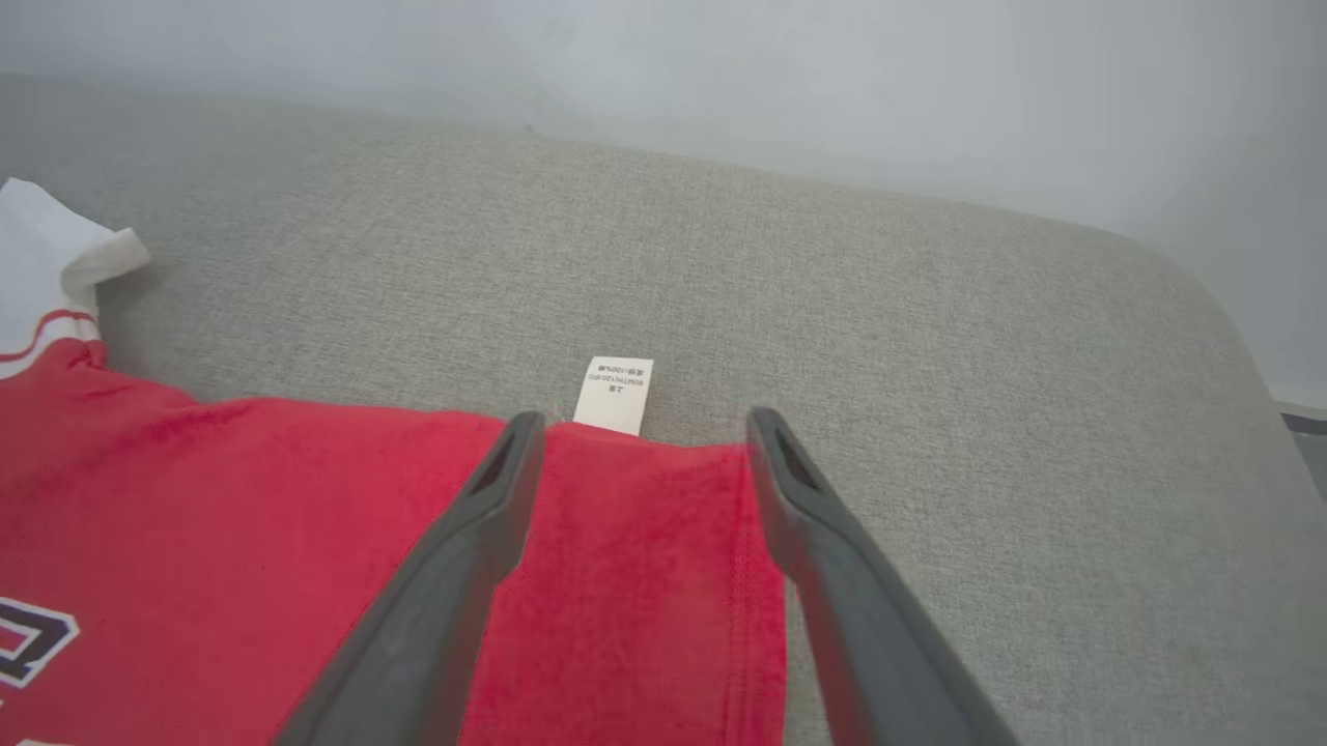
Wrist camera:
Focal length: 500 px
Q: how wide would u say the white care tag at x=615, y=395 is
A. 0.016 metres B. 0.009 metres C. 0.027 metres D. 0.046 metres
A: C
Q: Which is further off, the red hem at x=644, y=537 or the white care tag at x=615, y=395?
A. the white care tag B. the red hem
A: A
